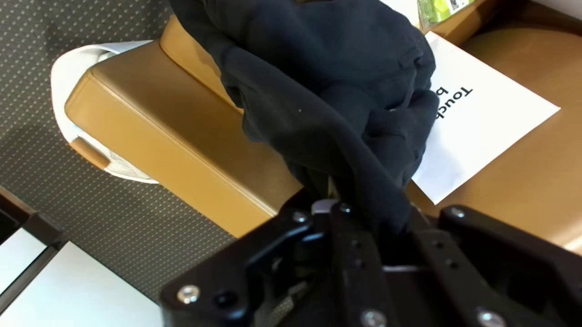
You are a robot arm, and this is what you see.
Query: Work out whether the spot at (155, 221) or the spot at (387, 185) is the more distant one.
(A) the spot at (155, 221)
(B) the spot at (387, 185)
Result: (A)
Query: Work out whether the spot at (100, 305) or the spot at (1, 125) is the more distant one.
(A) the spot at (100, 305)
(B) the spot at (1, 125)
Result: (A)
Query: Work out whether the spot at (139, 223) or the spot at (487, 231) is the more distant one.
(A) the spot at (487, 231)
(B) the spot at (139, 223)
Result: (B)
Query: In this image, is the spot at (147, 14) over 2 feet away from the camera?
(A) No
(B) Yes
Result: (B)
